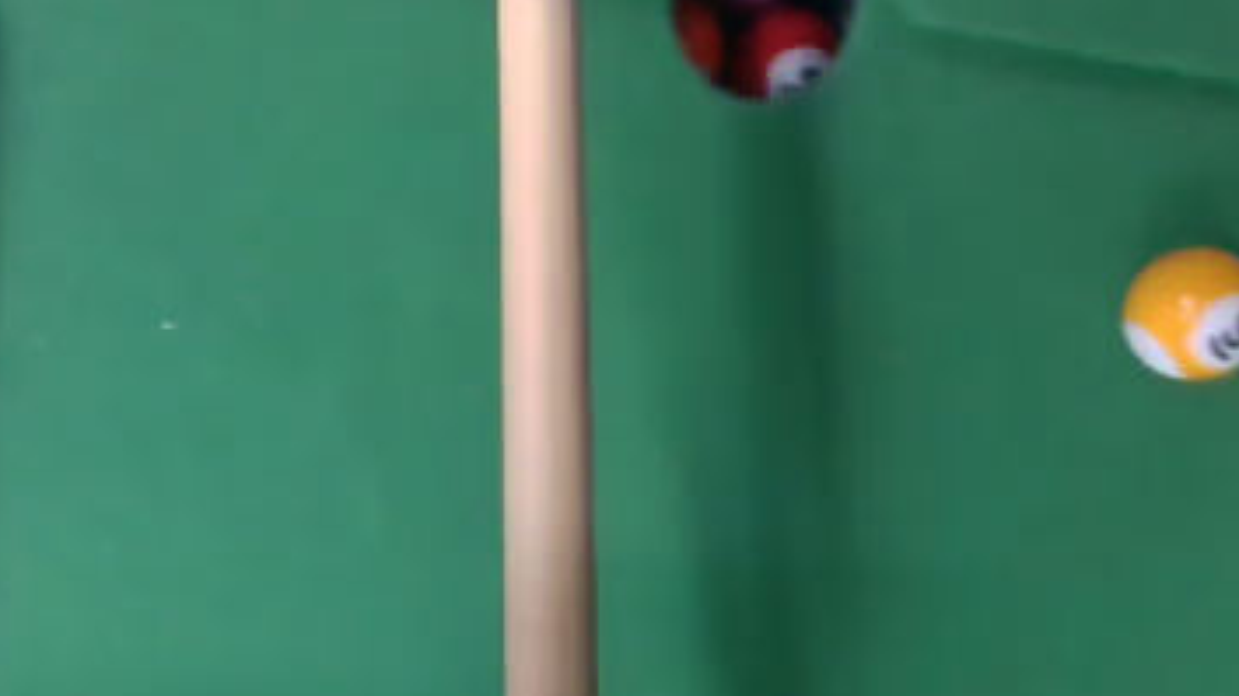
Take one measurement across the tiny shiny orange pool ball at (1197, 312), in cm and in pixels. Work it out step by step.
Real size ≈ 2.4 cm
Edge pixels: (1197, 250), (1197, 379)
Size in pixels = 379 - 250 = 129 px
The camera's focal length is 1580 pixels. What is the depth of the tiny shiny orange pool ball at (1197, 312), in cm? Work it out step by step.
Depth = focal length * real size / size in pixels = 1580 * 2.4 / 129 = 29.4 cm
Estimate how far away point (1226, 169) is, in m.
0.312
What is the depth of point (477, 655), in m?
0.327
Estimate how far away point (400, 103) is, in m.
0.294
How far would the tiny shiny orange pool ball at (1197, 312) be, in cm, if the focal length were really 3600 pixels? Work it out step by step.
Depth = focal length * real size / size in pixels = 3600 * 2.4 / 129 = 67.0 cm
